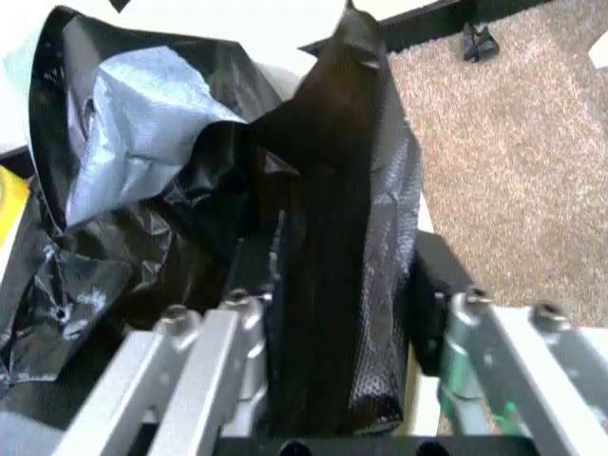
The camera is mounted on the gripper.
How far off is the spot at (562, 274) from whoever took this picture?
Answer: About 0.365 metres
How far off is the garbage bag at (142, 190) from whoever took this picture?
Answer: About 0.173 metres
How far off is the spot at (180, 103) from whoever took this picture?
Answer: About 0.157 metres
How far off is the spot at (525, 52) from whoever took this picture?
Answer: About 0.474 metres
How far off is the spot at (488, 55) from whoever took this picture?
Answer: About 0.484 metres
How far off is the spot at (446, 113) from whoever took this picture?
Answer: About 0.470 metres
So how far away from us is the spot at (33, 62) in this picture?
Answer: About 0.168 metres
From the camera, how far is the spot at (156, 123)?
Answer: About 0.159 metres
